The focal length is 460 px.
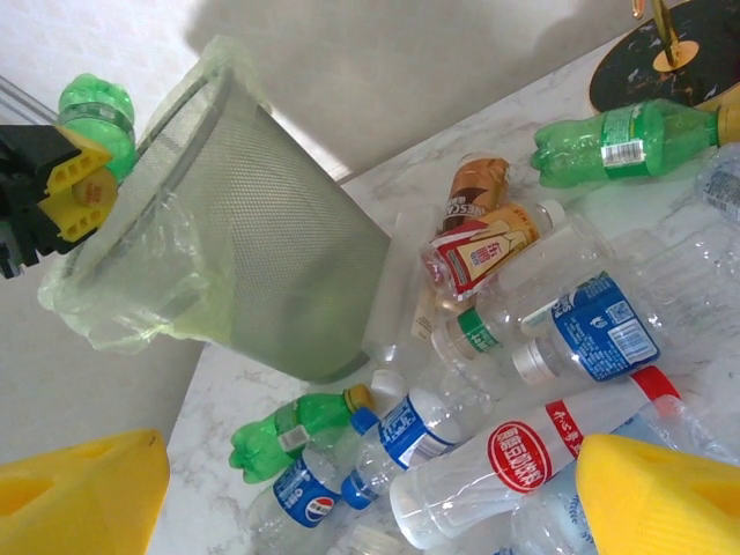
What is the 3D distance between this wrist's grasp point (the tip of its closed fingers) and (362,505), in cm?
34.0

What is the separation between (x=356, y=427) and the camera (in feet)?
1.402

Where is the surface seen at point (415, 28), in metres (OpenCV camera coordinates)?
(0.057, -0.314, 0.560)

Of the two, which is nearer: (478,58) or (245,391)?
(478,58)

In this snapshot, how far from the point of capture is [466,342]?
38.6cm

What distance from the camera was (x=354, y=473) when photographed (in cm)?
40.0

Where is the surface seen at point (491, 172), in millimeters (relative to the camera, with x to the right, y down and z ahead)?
(124, -110, 460)

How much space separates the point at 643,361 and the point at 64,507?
0.322 m

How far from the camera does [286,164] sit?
1.350ft

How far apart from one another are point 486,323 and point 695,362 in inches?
5.67

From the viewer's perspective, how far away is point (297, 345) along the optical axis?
1.441 feet

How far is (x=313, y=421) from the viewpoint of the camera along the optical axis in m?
0.452

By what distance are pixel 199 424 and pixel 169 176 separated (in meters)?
0.482

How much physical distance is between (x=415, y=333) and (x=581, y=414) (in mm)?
172

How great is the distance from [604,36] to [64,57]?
745 millimetres

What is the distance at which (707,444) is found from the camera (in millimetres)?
243

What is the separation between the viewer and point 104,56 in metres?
0.655

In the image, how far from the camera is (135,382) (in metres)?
0.777

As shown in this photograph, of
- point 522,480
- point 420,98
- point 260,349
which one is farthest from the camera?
point 420,98

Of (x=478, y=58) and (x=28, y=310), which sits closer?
(x=478, y=58)

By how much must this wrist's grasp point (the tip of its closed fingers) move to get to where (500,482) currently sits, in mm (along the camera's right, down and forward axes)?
(85, 96, 204)

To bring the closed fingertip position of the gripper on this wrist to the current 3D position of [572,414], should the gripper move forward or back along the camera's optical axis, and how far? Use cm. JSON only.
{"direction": "forward", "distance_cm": 20.3}

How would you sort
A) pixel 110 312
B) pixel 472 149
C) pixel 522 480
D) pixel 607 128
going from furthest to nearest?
pixel 472 149 > pixel 607 128 > pixel 110 312 > pixel 522 480

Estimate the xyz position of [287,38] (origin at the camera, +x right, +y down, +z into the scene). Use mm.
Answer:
(-108, -319, 594)

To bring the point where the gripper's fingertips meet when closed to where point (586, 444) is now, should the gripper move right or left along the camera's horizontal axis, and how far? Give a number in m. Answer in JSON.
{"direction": "right", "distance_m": 0.043}

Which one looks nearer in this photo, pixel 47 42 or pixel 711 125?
pixel 711 125

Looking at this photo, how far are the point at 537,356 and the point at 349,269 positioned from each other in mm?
203
